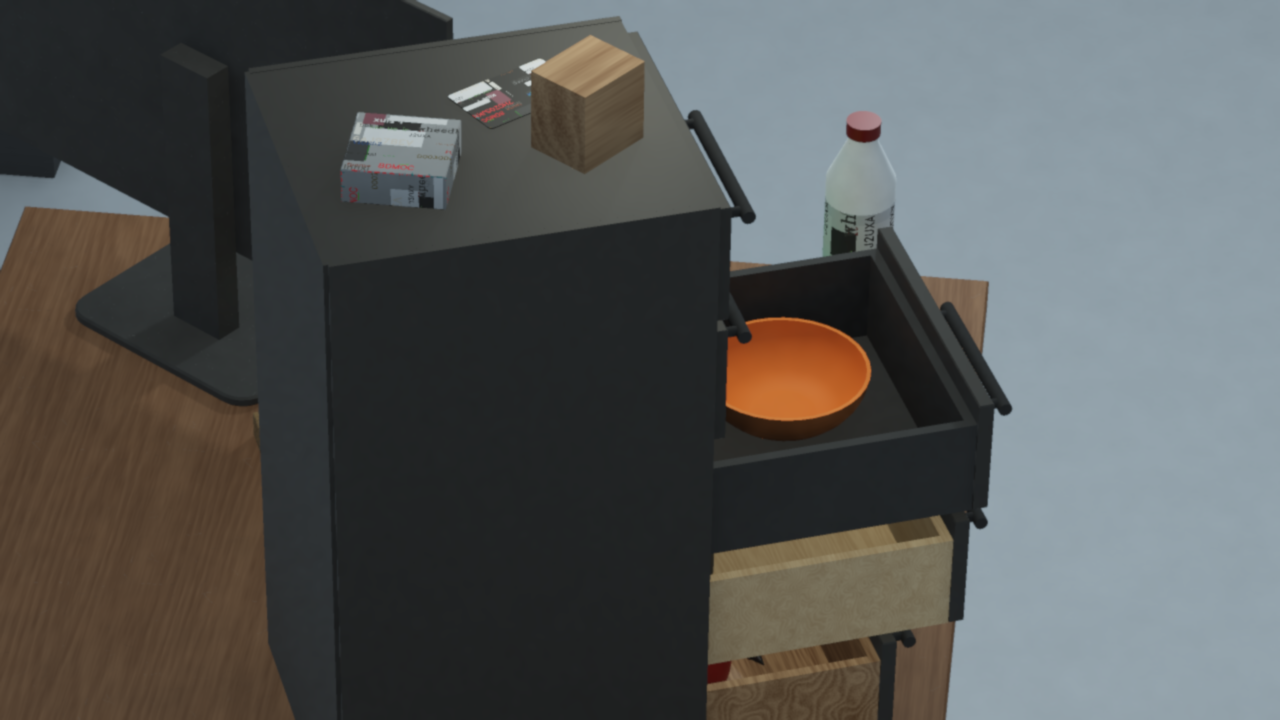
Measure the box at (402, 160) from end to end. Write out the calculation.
Physical size ≈ 7.9 cm
Edge pixels: (345, 156), (457, 165)
Size in pixels = √((457 - 345)² + (165 - 156)²) = 112 px
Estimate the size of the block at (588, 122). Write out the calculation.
Physical size ≈ 10.0 cm
Edge pixels: (588, 36), (588, 171)
Size in pixels = 171 - 36 = 135 px
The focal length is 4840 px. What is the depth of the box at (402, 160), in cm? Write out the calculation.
Depth = focal length × physical size / size in pixels = 4840 × 7.9 / 112 = 341.4 cm
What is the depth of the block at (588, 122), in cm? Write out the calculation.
Depth = focal length × physical size / size in pixels = 4840 × 10.0 / 135 = 358.5 cm
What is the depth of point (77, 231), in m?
4.35
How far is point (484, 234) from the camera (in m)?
3.40
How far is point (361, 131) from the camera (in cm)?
345.1
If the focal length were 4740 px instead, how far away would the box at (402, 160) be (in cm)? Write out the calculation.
Depth = focal length × physical size / size in pixels = 4740 × 7.9 / 112 = 334.3 cm
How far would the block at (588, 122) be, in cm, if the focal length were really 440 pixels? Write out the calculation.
Depth = focal length × physical size / size in pixels = 440 × 10.0 / 135 = 32.6 cm
